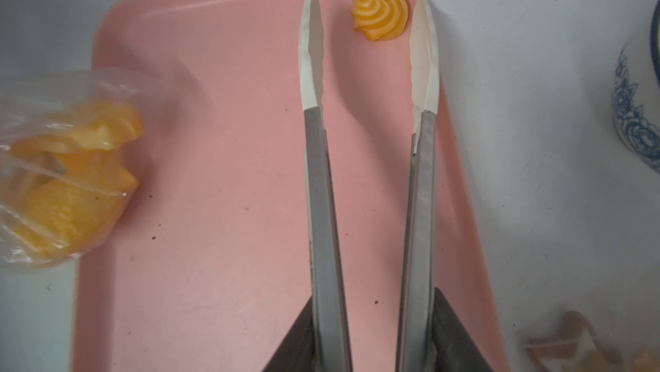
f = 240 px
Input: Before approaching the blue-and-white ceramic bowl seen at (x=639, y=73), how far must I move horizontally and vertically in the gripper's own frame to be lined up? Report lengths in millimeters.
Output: right by 133 mm and up by 73 mm
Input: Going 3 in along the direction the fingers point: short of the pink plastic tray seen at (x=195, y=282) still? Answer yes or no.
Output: no
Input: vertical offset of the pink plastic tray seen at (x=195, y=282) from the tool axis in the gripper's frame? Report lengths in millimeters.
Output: down by 30 mm
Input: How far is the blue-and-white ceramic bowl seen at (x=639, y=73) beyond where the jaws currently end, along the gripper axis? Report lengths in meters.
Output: ~0.062 m
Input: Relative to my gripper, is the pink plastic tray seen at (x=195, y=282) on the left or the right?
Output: left
